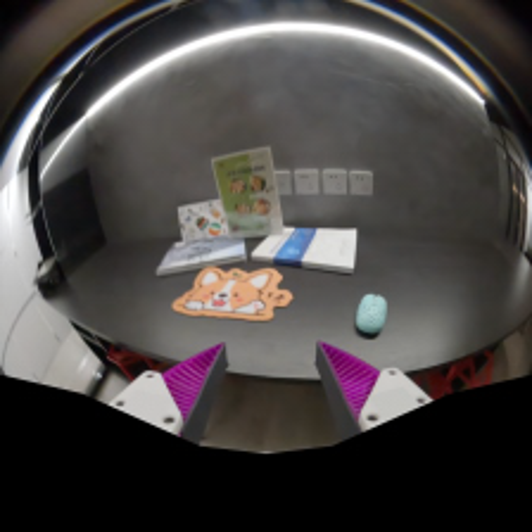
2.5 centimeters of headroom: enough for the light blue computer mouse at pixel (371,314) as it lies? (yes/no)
no

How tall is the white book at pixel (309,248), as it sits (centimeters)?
roughly 3.4 centimeters

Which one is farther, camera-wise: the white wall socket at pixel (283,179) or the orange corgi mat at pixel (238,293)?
the white wall socket

